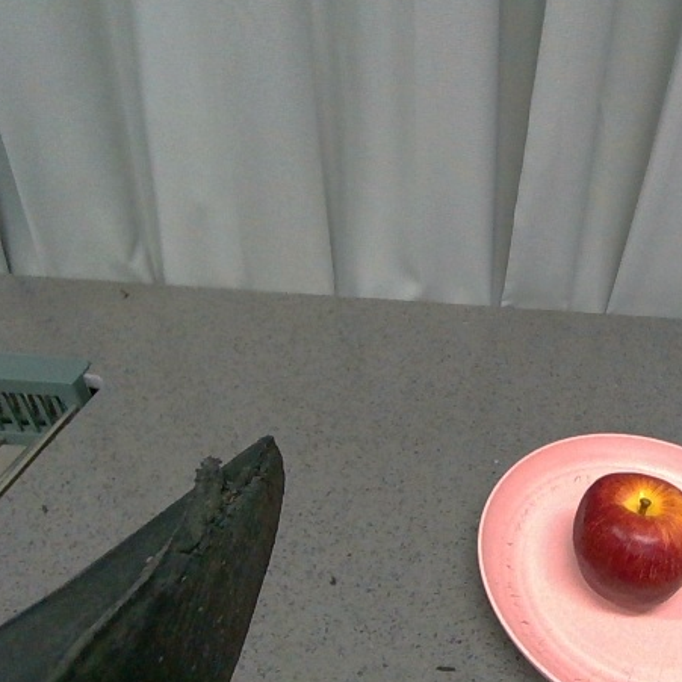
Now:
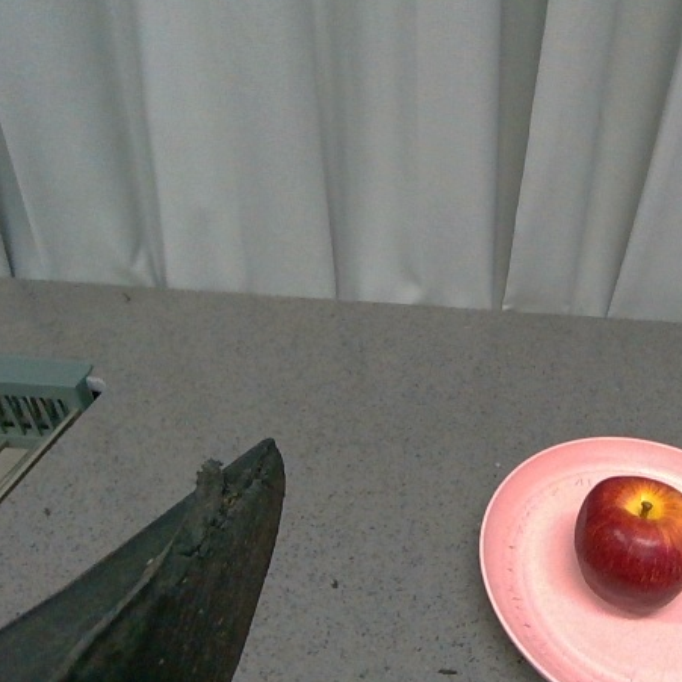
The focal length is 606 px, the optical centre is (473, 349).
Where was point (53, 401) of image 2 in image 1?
[51, 398]
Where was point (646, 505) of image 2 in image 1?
[645, 502]
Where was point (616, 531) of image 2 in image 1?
[614, 528]
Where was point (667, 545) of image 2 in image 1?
[666, 541]
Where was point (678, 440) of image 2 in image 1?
[677, 437]
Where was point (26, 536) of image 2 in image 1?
[23, 533]
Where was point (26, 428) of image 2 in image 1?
[24, 425]
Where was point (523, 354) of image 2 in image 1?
[522, 351]
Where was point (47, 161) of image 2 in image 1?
[44, 157]
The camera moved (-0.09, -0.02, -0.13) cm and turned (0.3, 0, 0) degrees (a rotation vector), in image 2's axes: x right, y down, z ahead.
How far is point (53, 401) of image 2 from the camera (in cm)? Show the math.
Same point in image 1: (51, 398)
Lens distortion: small
Without the rotation = (51, 398) rotated by (-0.3, 0, 0) degrees = (51, 401)
Parallax in x = 51 - 53 = -2 px, too small to triangulate
Depth ≈ 56.4 cm
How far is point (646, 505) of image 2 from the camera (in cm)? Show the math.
Same point in image 1: (645, 502)
Lens distortion: small
Without the rotation = (645, 502) rotated by (-0.3, 0, 0) degrees = (645, 505)
Parallax in x = 645 - 646 = -1 px, too small to triangulate
Depth ≈ 37.5 cm
